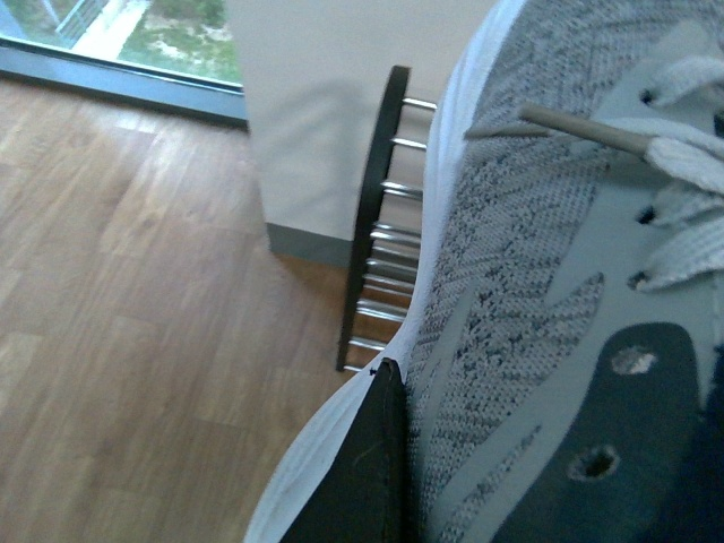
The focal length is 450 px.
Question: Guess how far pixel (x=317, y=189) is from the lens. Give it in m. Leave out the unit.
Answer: 0.651

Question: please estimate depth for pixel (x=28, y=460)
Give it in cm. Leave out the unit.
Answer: 66.5

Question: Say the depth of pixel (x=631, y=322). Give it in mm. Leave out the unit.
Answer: 61

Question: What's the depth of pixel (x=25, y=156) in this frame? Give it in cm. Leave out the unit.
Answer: 92.3

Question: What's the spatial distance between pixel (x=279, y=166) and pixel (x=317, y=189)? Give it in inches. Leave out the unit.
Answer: 2.4

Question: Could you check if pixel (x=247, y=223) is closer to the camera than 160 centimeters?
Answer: yes

